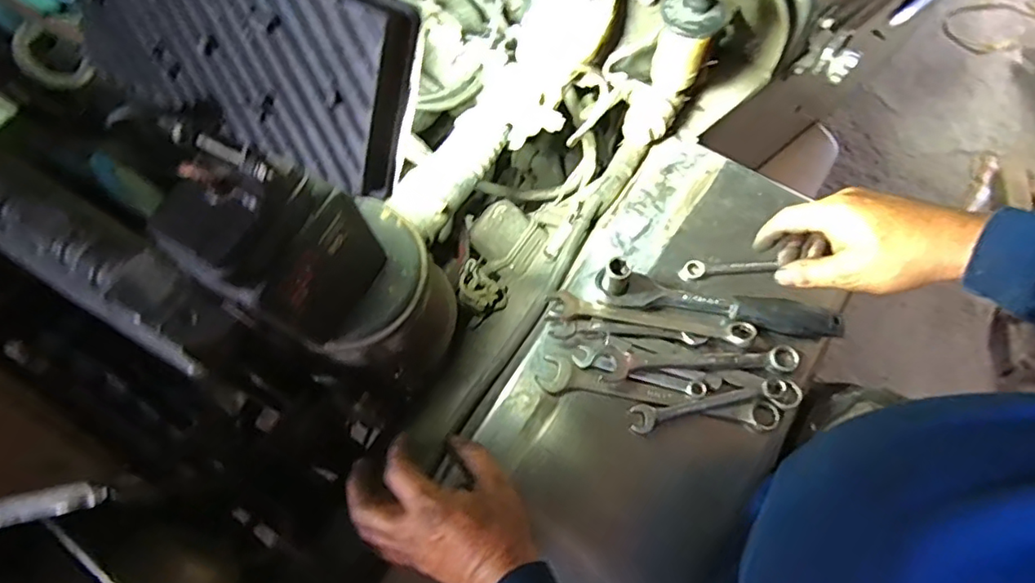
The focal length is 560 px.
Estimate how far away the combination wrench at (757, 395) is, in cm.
52.8
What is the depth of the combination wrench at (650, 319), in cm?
55.7
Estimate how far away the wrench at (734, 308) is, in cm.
56.1
